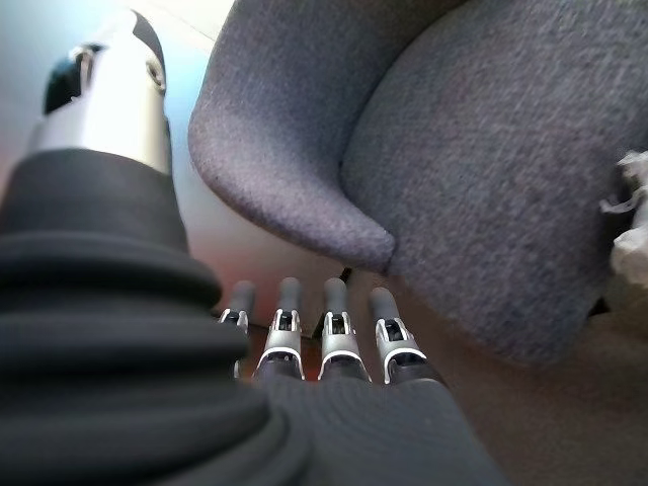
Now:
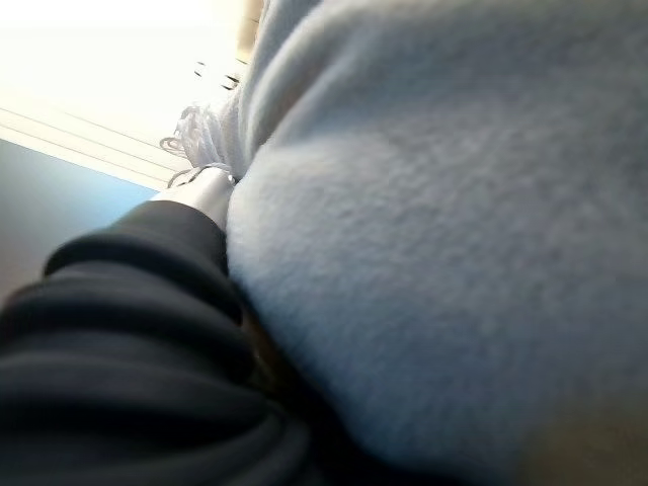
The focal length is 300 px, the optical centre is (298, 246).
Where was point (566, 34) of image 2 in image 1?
out of view
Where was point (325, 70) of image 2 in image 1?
out of view
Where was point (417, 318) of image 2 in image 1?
out of view
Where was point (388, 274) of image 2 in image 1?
out of view
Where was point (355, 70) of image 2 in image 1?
out of view
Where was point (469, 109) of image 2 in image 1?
out of view
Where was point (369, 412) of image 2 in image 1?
out of view
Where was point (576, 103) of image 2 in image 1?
out of view
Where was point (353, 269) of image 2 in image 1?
out of view
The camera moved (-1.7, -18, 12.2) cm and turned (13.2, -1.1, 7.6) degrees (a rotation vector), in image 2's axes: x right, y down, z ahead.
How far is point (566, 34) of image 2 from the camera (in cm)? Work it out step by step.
Same point in image 1: out of view, so can't triangulate
Depth by eye ≈ 4.6 cm
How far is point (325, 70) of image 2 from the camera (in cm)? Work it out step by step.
Same point in image 1: out of view, so can't triangulate
Depth by eye ≈ 6.4 cm
